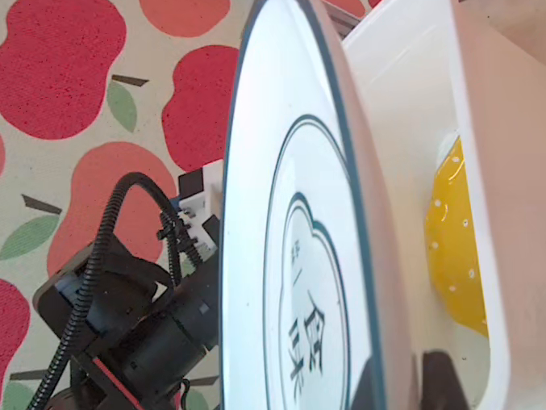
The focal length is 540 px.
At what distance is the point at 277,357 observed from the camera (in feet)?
0.624

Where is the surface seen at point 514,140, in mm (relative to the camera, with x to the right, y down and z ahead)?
(169, -41, 355)

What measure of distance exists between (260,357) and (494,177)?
190 mm

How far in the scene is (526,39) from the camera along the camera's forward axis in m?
0.520

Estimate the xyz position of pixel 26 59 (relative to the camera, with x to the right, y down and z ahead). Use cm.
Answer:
(-29.9, -17.8, 74.5)

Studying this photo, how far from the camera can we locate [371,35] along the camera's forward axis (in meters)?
0.431

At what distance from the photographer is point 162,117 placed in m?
0.815

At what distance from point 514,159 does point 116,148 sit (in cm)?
57.9

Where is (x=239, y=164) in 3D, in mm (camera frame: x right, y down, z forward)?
(-11, -16, 213)

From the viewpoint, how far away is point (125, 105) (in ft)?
2.609

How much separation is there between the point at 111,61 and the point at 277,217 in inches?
26.13

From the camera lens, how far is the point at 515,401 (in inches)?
11.34

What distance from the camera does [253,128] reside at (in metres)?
0.196

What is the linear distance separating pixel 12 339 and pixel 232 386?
60.8cm

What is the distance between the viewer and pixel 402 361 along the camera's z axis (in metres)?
0.075

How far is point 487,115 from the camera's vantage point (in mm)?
337
